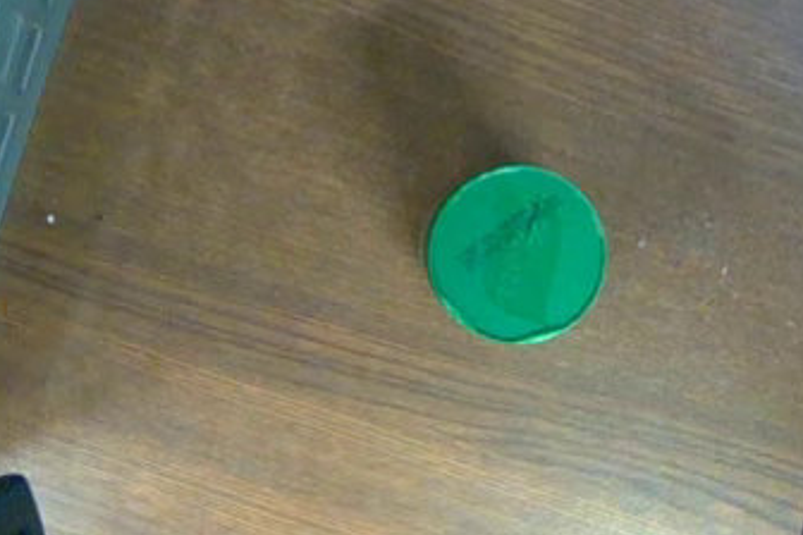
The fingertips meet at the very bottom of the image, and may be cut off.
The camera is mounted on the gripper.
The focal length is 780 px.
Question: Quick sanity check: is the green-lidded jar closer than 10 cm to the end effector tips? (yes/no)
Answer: No

